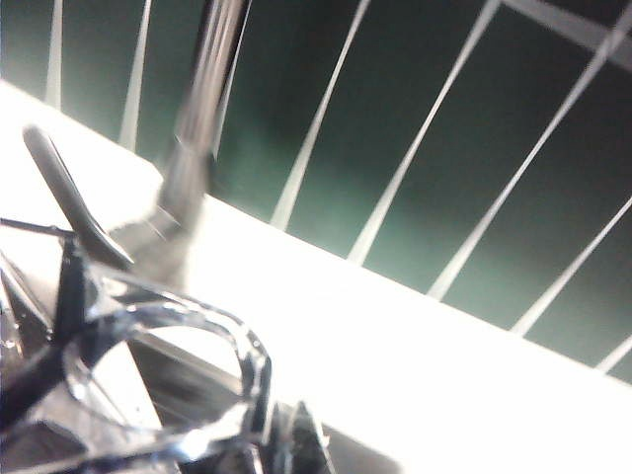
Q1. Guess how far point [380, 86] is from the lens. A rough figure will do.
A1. 33 cm

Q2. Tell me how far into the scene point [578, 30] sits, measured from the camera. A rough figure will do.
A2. 28 cm

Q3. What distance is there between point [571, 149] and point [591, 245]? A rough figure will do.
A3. 8 cm

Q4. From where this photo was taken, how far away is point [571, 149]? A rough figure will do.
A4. 31 cm

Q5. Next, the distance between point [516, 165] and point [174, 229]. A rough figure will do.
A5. 25 cm

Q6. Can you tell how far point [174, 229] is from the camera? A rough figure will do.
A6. 32 cm

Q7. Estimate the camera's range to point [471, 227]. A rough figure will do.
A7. 36 cm

